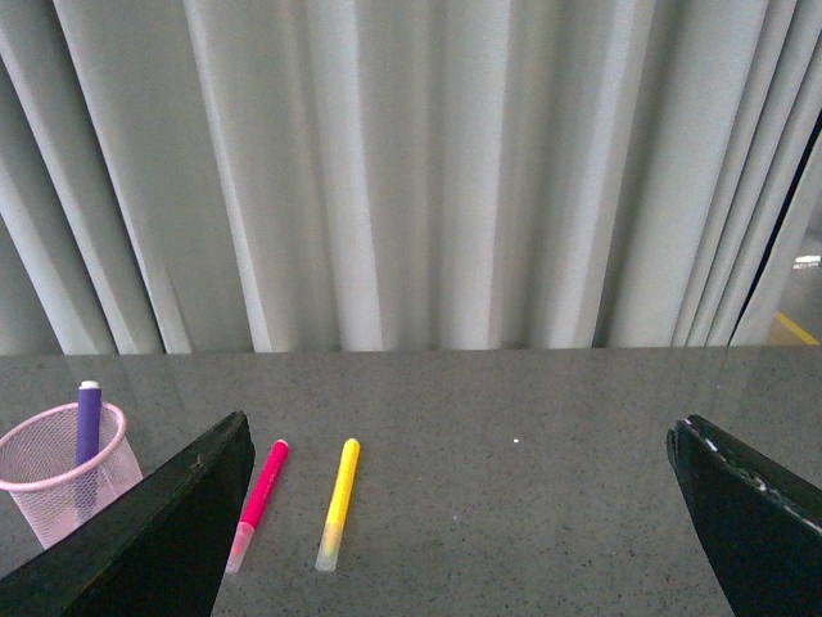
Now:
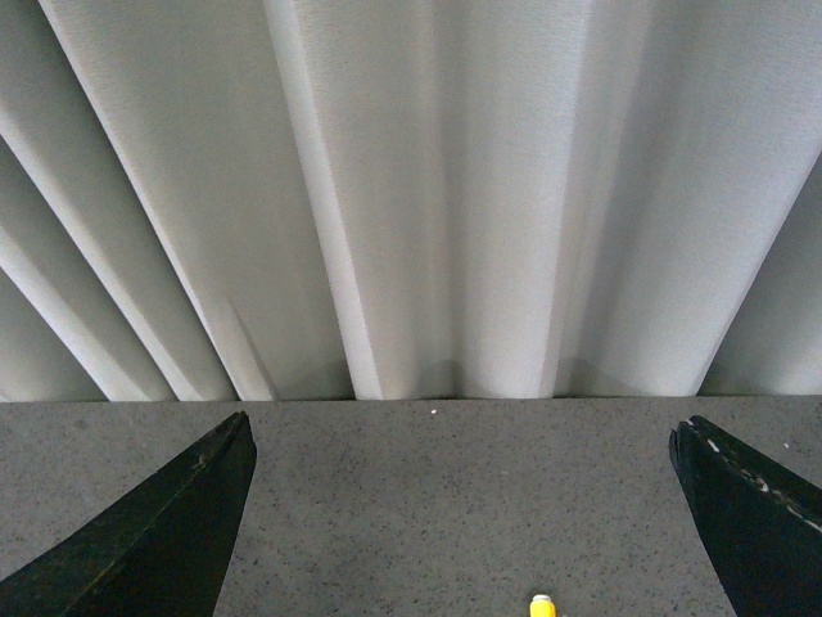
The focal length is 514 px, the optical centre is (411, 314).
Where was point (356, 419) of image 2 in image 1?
[249, 360]
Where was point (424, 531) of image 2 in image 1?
[282, 410]
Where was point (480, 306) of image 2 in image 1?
[339, 280]
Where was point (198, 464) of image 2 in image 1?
on the gripper
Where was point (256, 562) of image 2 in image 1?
[161, 429]
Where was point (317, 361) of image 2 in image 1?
[227, 326]
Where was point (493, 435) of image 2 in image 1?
[344, 365]
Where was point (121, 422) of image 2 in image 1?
[74, 364]
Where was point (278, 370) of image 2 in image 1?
[196, 326]
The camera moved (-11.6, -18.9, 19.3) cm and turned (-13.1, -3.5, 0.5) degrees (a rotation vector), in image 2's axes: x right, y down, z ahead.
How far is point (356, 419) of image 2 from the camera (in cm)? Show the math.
In image 1: (249, 360)
Lens distortion: small
With the camera's turn undone = (249, 360) rotated by (13.1, 3.5, -0.5) degrees = (282, 243)
Shift in y = 243 - 419 = -176 px
Pixels from centre = 243 - 314 = -71 px
Depth = (focal length · move down - pixels from centre · move ahead) / shift = (514 · (-18.9) - (-71) · 19.3) / (-176) = (-9714.6 - (-1370.3)) / (-176) = -8344.3 / (-176) = 47.4 cm
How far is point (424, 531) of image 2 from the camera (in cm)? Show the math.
In image 1: (282, 410)
Lens distortion: small
With the camera's turn undone = (282, 410) rotated by (13.1, 3.5, -0.5) degrees = (317, 292)
Shift in y = 292 - 531 = -239 px
Pixels from centre = 292 - 314 = -22 px
Depth = (focal length · move down - pixels from centre · move ahead) / shift = (514 · (-18.9) - (-22) · 19.3) / (-239) = (-9714.6 - (-424.6)) / (-239) = -9290 / (-239) = 38.9 cm
